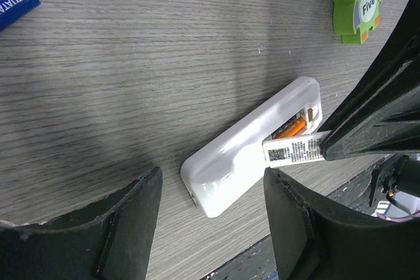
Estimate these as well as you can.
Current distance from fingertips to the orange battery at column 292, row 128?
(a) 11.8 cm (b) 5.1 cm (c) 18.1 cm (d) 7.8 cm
d

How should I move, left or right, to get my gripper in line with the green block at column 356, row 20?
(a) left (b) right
b

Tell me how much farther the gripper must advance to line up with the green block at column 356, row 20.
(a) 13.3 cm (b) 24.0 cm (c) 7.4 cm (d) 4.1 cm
a

